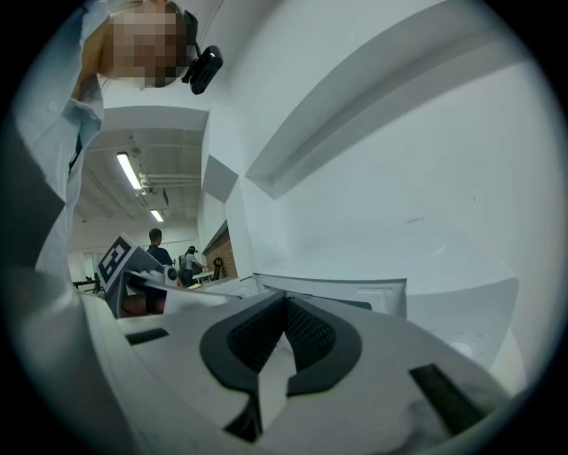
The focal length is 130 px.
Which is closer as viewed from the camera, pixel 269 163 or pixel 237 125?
pixel 269 163

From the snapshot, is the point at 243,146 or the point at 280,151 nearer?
the point at 280,151

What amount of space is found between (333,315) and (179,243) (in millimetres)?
5484

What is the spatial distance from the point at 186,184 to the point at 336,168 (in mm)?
3131

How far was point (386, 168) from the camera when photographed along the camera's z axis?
1.002ft

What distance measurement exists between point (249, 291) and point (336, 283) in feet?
0.787

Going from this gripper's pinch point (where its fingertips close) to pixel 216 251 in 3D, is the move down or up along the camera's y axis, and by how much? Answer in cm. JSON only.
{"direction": "down", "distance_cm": 43.5}

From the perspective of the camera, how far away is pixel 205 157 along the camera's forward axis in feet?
2.258

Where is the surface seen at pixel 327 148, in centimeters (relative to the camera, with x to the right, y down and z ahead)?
(15.4, -28.8, 44.4)

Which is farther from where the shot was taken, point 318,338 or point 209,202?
point 209,202

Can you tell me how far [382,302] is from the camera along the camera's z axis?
116mm

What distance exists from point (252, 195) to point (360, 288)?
630mm

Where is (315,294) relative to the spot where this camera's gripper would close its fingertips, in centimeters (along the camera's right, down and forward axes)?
(5.3, 5.1, 8.4)

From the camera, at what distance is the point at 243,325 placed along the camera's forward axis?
6.1cm

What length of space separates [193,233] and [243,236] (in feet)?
15.964

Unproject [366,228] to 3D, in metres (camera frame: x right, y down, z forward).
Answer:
(0.250, 0.007, 0.374)

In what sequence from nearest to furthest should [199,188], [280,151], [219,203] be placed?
1. [280,151]
2. [219,203]
3. [199,188]

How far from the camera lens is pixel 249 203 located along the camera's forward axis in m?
0.641

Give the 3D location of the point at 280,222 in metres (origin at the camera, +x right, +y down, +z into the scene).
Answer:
(-0.024, -0.021, 0.704)

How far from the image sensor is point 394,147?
10.87 inches

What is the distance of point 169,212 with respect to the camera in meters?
3.719

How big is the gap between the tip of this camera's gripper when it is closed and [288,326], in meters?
0.032

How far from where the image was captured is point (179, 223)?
4154 mm

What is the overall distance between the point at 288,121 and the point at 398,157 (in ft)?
1.179

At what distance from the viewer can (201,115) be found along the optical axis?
2.356 feet

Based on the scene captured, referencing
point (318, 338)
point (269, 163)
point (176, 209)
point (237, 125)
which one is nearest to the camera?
point (318, 338)

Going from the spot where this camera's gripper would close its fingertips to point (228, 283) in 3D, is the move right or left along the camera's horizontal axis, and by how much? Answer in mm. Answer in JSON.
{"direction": "left", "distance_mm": 131}
